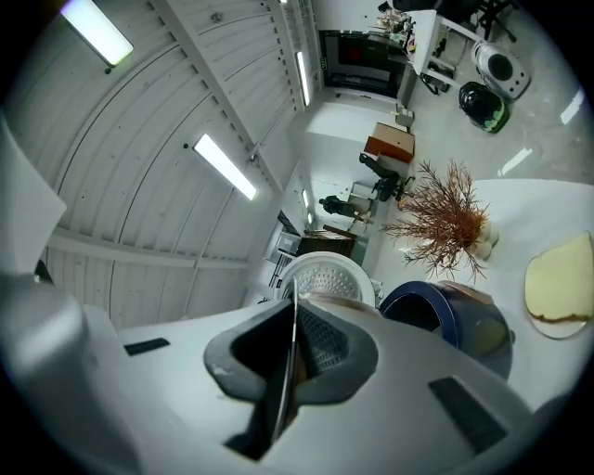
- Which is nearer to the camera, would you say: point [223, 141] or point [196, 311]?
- Point [223, 141]
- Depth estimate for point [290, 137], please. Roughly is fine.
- 3.0 metres
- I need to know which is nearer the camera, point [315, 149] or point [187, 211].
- Point [187, 211]
